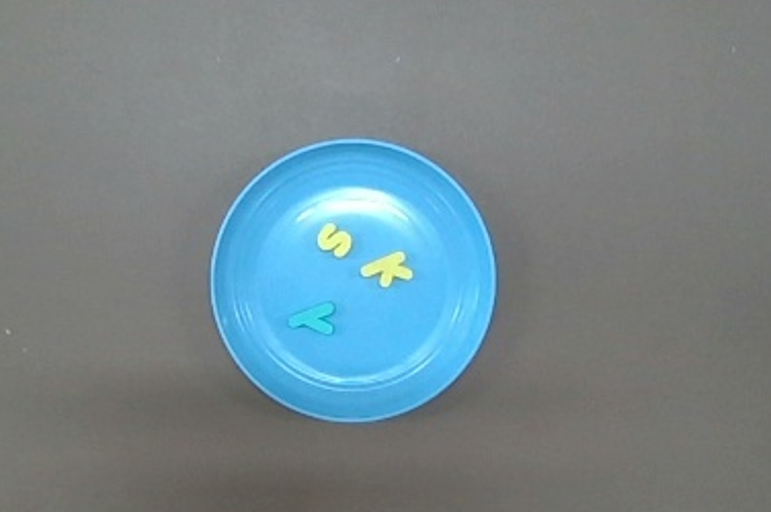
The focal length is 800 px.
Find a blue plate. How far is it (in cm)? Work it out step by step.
Location: (351, 279)
Opposite edges: (212, 280), (495, 280)
Apparent span = 495 − 212 = 283 px
Actual span ≈ 19.7 cm
Depth = focal length × actual span ÷ apparent span = 800 × 19.7 ÷ 283 = 55.7 cm
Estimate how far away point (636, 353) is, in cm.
58.4
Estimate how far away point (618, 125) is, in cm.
56.4
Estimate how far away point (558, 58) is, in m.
0.56
